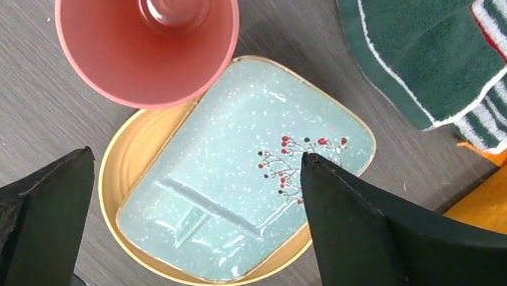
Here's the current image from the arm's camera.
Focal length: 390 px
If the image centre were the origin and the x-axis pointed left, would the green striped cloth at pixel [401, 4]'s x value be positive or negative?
negative

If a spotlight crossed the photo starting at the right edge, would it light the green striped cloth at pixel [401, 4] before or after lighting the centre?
before

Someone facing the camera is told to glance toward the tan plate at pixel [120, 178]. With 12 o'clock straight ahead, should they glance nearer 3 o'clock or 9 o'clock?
3 o'clock

